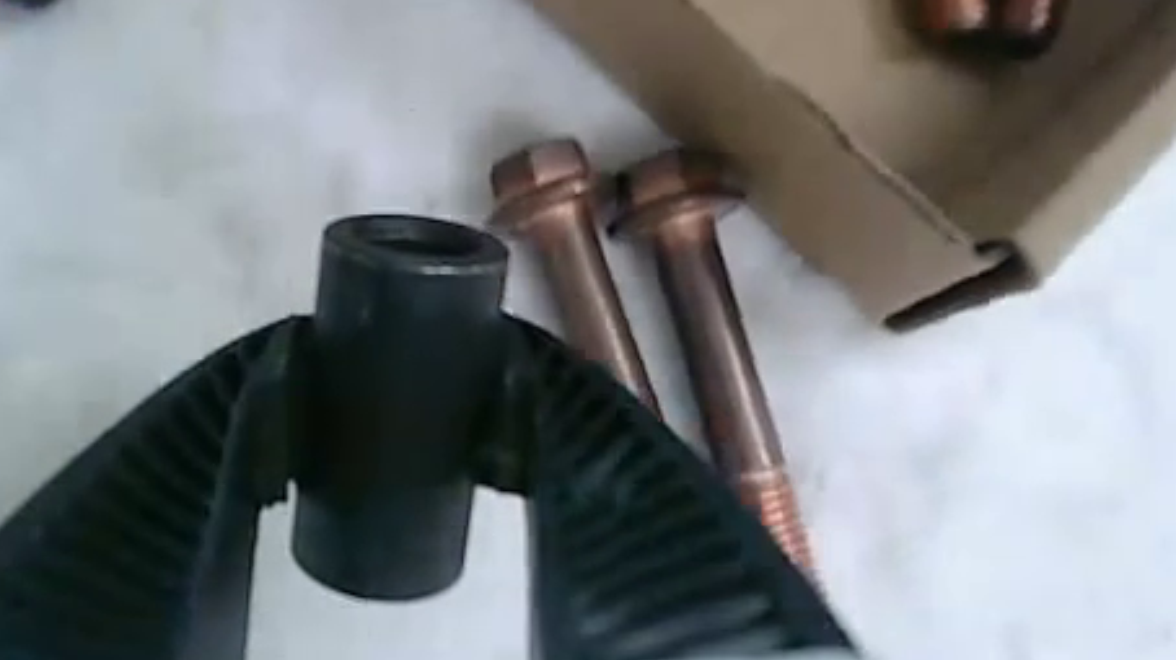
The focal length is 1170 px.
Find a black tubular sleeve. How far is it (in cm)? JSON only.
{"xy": [389, 441], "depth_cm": 12.0}
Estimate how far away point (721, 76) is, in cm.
15.4
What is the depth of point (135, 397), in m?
0.174
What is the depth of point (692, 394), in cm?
17.2
